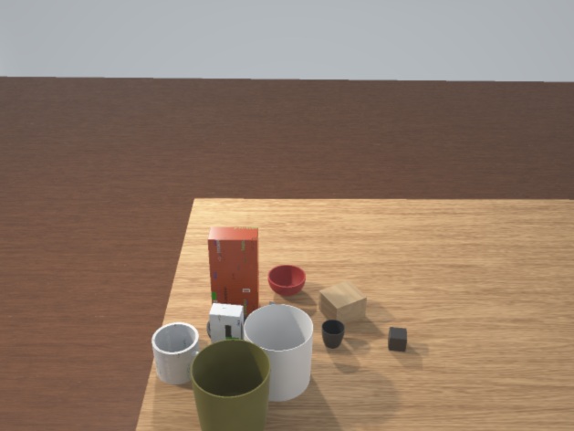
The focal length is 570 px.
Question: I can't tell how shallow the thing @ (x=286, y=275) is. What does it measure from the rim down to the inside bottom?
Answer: Approximately 3.8 cm.

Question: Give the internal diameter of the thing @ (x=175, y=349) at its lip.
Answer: Approximately 7.7 cm.

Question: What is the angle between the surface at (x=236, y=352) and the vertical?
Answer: Approximately 2 deg.

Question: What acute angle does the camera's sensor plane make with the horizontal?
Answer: Approximately 60 deg.

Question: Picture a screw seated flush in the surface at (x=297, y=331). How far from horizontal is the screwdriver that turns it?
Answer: Approximately 1 deg.

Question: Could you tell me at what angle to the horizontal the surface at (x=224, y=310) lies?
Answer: Approximately 2 deg.

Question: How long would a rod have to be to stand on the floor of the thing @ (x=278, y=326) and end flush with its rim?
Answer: Approximately 12.1 cm.

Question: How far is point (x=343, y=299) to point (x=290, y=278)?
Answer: Approximately 16.9 cm.

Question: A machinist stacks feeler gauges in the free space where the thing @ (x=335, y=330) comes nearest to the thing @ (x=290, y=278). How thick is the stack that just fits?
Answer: Approximately 12.8 cm.

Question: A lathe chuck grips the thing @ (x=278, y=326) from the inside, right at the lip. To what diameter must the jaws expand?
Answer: Approximately 12.4 cm.

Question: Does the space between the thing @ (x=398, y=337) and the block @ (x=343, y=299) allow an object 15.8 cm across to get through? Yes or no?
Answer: No.

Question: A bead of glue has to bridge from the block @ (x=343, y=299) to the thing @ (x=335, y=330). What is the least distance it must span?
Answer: Approximately 2.6 cm.

